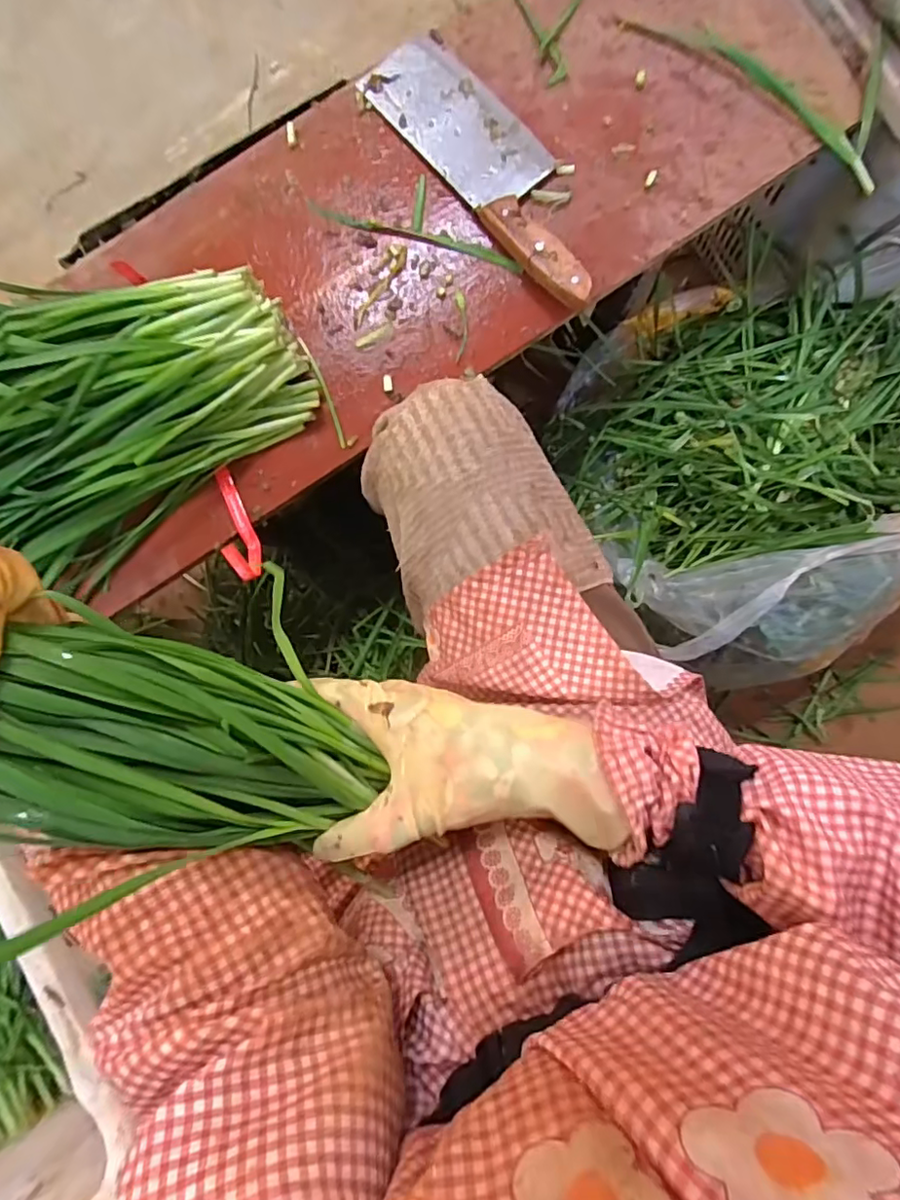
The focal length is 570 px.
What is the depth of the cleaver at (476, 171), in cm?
47.2
